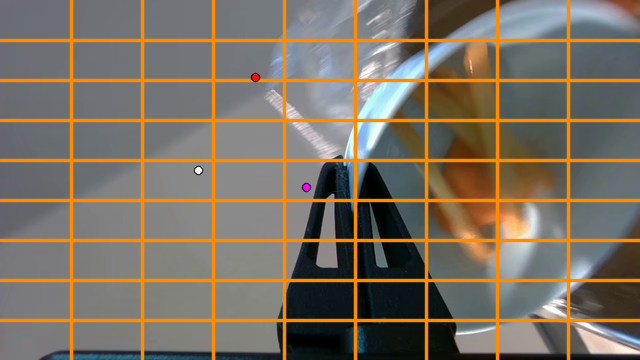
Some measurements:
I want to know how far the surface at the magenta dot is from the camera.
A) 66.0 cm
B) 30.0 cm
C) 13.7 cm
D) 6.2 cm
B

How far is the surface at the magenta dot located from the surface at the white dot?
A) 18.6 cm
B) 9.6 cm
B

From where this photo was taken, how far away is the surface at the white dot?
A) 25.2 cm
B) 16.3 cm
A

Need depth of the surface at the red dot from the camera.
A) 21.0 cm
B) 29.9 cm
B

